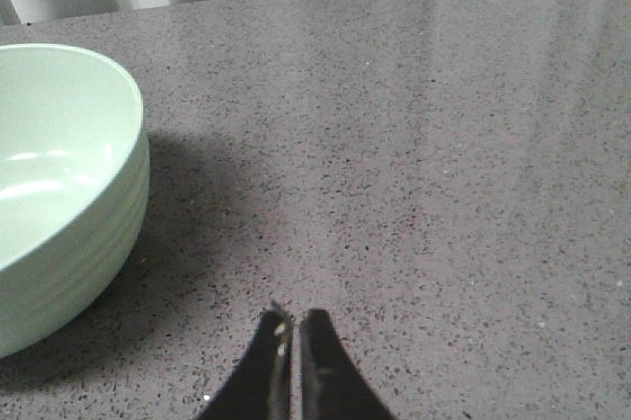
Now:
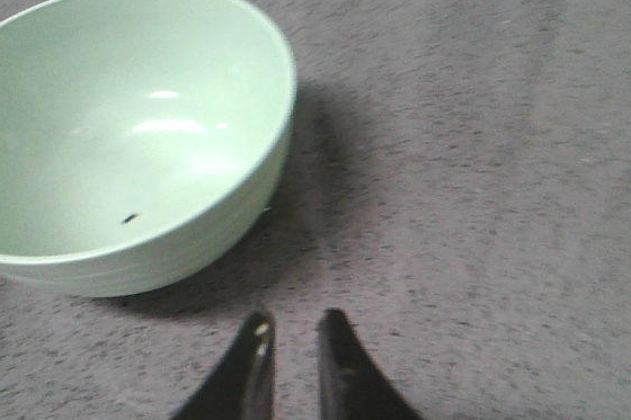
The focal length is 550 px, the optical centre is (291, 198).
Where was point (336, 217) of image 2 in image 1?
[215, 257]
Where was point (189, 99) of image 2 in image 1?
[56, 161]
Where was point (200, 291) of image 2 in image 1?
[69, 353]
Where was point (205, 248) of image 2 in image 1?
[51, 295]
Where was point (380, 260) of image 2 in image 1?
[260, 292]
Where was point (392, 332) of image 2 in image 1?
hidden
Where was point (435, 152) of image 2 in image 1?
[309, 183]
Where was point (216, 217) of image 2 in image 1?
[53, 257]
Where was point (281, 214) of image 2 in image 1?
[158, 262]
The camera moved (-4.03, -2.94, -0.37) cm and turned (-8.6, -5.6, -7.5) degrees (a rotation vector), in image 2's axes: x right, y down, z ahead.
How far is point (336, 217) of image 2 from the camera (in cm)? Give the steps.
In image 1: (215, 257)
Lens distortion: small
Without the rotation = (215, 257) rotated by (8.6, 5.6, 7.5) degrees = (268, 167)
Disparity in x = 268 - 336 = -68 px
Pixels from centre = 268 - 291 = -23 px
Depth = (focal length * move right - pixels from centre * move ahead) / disparity = (550 * (-4.03) - (-23) * (-0.37)) / (-68) = (-2216.5 - 8.51) / (-68) = -2225.01 / (-68) = 32.7 cm
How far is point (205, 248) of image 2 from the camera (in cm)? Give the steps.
In image 1: (51, 295)
Lens distortion: small
Without the rotation = (51, 295) rotated by (8.6, 5.6, 7.5) degrees = (110, 183)
Disparity in x = 110 - 205 = -95 px
Pixels from centre = 110 - 291 = -181 px
Depth = (focal length * move right - pixels from centre * move ahead) / disparity = (550 * (-4.03) - (-181) * (-0.37)) / (-95) = (-2216.5 - 66.97) / (-95) = -2283.47 / (-95) = 24.0 cm
